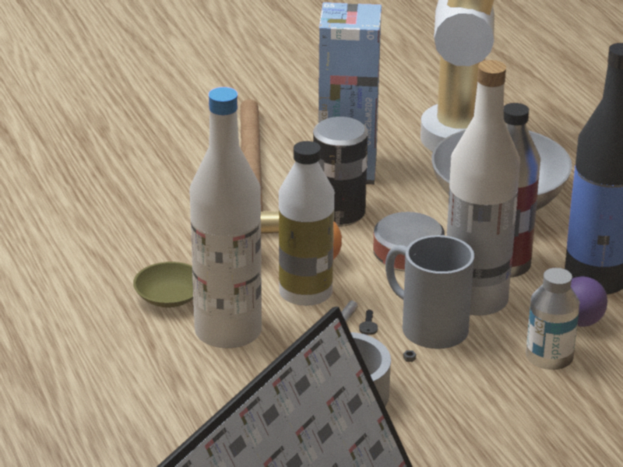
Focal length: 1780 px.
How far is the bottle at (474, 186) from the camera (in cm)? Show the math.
Real span ≈ 7.4 cm
Edge pixels: (449, 185), (517, 189)
Span in pixels = √((517 − 449)² + (189 − 185)²) = 68 px
Depth = focal length × real span ÷ span in pixels = 1780 × 7.4 ÷ 68 = 193.7 cm
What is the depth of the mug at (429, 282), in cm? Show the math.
Real span ≈ 12.5 cm
Edge pixels: (429, 236), (429, 348)
Span in pixels = 348 − 236 = 112 px
Depth = focal length × real span ÷ span in pixels = 1780 × 12.5 ÷ 112 = 198.7 cm
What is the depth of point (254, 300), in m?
1.959
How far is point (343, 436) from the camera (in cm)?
171.1
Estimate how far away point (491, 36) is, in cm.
222.8
